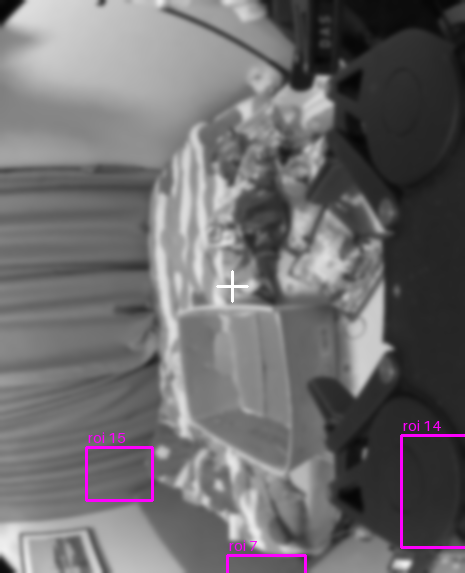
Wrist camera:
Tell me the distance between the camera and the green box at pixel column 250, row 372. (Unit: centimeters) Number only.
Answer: 54
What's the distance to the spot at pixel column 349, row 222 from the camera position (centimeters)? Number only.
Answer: 31
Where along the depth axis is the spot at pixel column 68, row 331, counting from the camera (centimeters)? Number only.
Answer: 118
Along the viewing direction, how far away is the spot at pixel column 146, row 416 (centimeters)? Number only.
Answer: 145
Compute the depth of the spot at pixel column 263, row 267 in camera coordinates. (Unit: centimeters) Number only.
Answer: 47
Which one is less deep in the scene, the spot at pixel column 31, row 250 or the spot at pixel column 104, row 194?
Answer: spot at pixel column 31, row 250
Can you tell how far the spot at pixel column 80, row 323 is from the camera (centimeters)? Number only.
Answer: 122
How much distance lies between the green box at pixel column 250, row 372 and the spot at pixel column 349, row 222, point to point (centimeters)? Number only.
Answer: 37
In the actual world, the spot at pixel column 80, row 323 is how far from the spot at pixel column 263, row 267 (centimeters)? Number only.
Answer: 121
